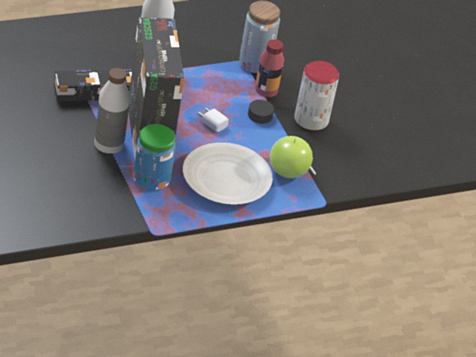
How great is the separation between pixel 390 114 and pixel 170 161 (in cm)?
51.2

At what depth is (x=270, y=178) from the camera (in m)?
3.141

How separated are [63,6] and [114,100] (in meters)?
1.834

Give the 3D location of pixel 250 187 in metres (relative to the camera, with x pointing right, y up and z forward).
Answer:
(0.022, -0.015, 3.141)

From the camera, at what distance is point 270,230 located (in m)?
4.313

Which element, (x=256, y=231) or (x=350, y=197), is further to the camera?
(x=256, y=231)

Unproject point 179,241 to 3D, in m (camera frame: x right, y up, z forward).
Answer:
(-0.142, -0.153, 4.240)

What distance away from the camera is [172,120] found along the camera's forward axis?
3086 millimetres

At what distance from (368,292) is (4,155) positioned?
1.343 m

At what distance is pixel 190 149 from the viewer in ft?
10.498

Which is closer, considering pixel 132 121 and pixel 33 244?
pixel 33 244

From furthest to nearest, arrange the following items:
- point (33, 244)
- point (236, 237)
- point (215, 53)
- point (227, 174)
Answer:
point (236, 237)
point (215, 53)
point (227, 174)
point (33, 244)

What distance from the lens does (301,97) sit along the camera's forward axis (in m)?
3.253

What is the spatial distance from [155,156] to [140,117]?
81 mm

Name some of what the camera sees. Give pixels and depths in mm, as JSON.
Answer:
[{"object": "plug", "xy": [214, 120], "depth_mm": 3233}, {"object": "can", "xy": [316, 95], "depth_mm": 3227}]

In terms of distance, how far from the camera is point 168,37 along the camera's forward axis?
3.099 metres

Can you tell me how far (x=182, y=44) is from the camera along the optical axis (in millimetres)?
3426

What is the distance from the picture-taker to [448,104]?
3.405 m
